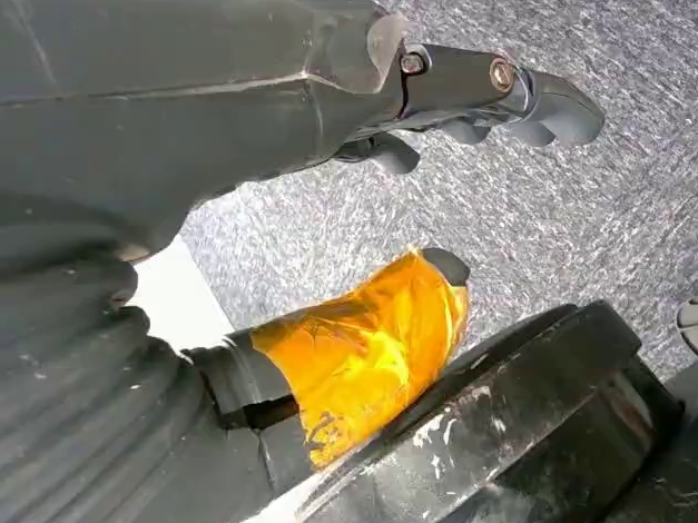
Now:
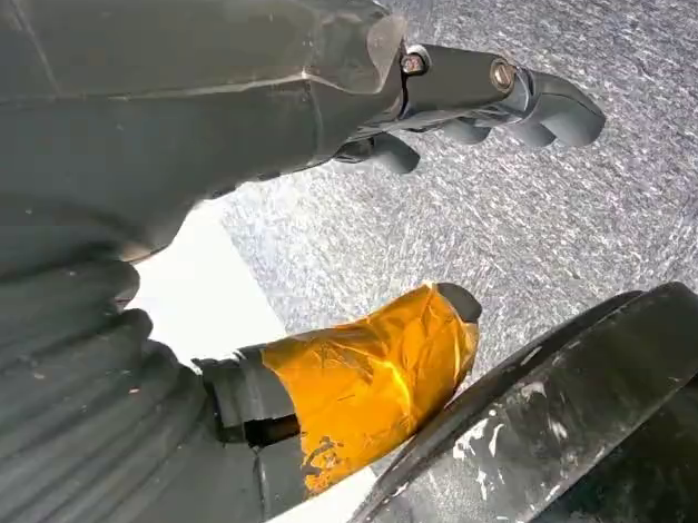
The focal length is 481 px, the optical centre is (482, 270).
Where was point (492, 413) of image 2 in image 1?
[447, 410]
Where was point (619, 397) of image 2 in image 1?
[547, 401]
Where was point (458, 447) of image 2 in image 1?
[417, 437]
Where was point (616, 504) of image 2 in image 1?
[539, 483]
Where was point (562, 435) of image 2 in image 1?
[502, 429]
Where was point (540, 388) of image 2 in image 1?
[487, 391]
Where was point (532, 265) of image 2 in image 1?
[470, 244]
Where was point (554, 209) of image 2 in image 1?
[496, 192]
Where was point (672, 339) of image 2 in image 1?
[592, 353]
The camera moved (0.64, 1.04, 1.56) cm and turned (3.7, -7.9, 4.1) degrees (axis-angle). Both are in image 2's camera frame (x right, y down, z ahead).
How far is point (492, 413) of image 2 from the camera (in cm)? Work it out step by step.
Same point in image 1: (447, 410)
Lens distortion: small
Without the rotation = (447, 410) rotated by (-3.7, 7.9, -4.1) degrees = (525, 444)
Disparity in x = 525 − 492 = 33 px
Pixels from centre = 525 − 482 = 43 px
Depth = (focal length × move right − pixels from centre × move ahead) / disparity = (481 × 0.64 − 43 × 1.56) / 33 = (307.84 − 67.08) / 33 = 240.76 / 33 = 7.3 cm
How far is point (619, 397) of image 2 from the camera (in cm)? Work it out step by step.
Same point in image 1: (547, 401)
Lens distortion: small
Without the rotation = (547, 401) rotated by (-3.7, 7.9, -4.1) degrees = (629, 432)
Disparity in y = 432 − 397 = 35 px
Pixels from centre = 432 − 270 = 162 px
Depth = (focal length × move down − pixels from centre × move ahead) / disparity = (481 × 1.04 − 162 × 1.56) / 35 = (500.24 − 252.72) / 35 = 247.52 / 35 = 7.1 cm
